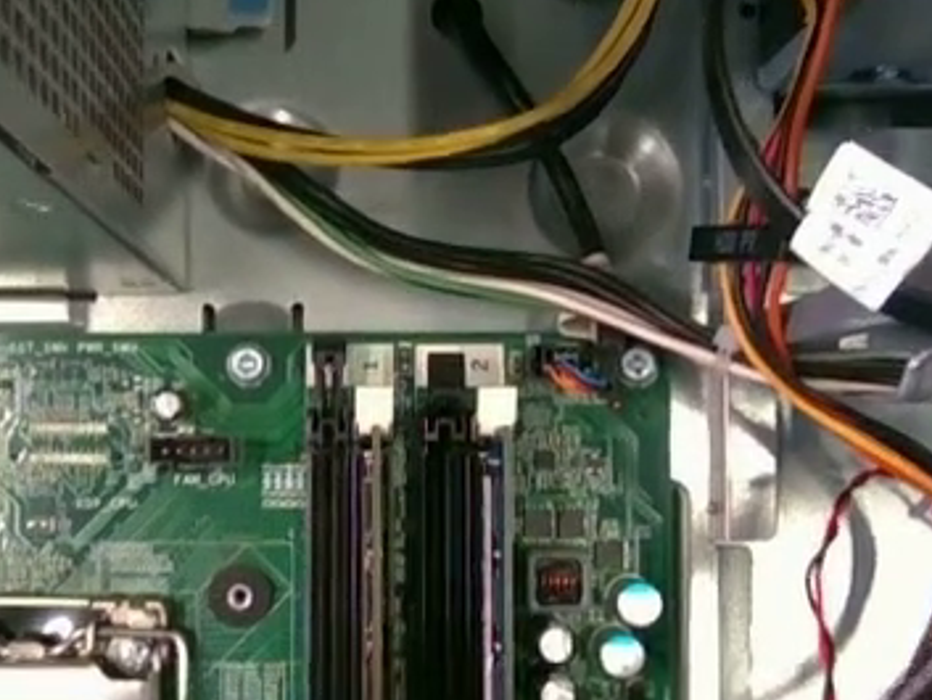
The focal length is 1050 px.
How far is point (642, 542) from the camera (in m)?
0.193
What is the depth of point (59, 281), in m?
0.190
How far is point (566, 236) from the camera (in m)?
0.201
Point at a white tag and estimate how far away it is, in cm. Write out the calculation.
Pixel: (869, 225)
Opposite edges: (812, 193), (920, 260)
Size in pixels = √((920 - 812)² + (260 - 193)²) = 127 px
Actual size ≈ 1.4 cm
Distance = focal length × actual size / size in pixels = 1050 × 1.4 / 127 = 11.6 cm
